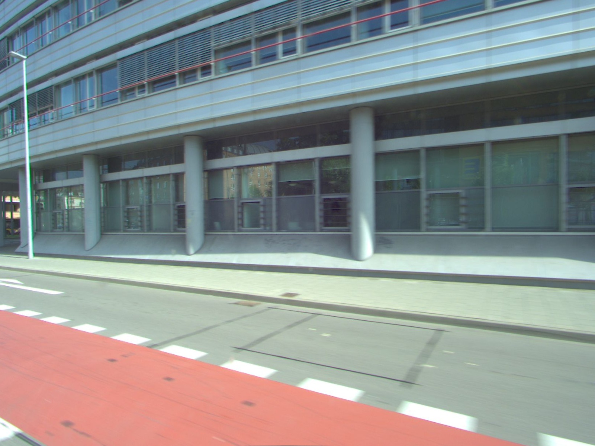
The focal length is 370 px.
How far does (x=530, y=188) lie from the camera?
29.3 ft

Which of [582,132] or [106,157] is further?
[106,157]

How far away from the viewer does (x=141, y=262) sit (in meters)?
13.4

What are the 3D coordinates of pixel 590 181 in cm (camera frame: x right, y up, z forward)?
(655, 88, 840)

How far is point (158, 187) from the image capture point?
1468 centimetres

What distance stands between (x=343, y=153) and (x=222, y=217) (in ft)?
16.1

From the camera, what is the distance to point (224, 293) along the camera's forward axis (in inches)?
321

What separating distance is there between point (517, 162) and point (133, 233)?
13439 mm

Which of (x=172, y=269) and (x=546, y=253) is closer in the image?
(x=546, y=253)

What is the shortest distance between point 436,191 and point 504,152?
1.80m

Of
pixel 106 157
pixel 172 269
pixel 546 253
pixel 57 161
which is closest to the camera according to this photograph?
pixel 546 253

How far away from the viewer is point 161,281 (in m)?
9.52

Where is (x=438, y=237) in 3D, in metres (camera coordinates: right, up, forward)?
(3.62, -0.37, 9.49)

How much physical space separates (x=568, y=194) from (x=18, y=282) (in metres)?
14.2

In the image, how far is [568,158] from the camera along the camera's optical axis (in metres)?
8.75

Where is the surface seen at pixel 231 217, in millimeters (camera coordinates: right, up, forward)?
(-2290, 171, 12645)

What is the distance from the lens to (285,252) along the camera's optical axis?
429 inches

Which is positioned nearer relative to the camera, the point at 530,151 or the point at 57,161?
the point at 530,151

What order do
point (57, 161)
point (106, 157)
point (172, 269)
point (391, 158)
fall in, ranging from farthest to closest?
point (57, 161) > point (106, 157) > point (172, 269) > point (391, 158)

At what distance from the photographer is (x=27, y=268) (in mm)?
12625

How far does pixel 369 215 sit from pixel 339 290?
101 inches

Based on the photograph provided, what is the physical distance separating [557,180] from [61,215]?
22.3 m

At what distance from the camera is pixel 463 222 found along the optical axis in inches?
373
